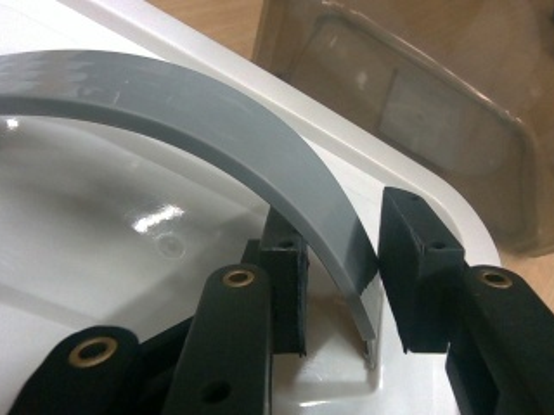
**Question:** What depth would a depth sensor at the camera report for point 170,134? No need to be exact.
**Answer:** 3 inches.

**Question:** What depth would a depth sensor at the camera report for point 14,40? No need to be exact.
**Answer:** 5 inches.

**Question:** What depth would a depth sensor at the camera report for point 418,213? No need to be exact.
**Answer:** 3 inches.

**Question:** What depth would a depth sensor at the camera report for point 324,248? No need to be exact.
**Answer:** 3 inches.

